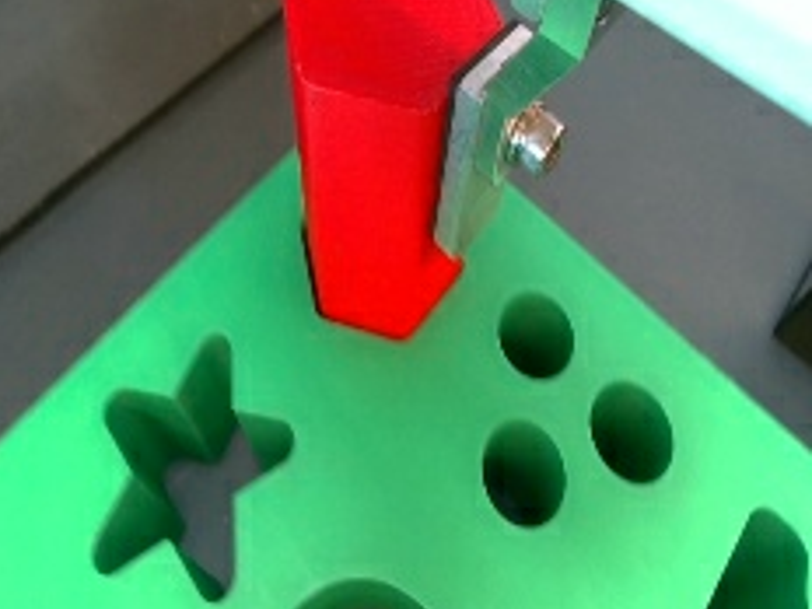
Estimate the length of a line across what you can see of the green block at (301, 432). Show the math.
True size ≈ 21.9 cm
Opposite edges: (12, 432), (785, 432)
Apparent size = 785 - 12 = 773 px
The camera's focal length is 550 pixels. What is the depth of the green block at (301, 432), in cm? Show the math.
Depth = focal length × true size / apparent size = 550 × 21.9 / 773 = 15.6 cm
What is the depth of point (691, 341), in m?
0.21
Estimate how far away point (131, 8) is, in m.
0.26
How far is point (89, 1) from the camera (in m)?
0.25
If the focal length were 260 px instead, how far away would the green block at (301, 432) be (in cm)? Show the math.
Depth = focal length × true size / apparent size = 260 × 21.9 / 773 = 7.4 cm
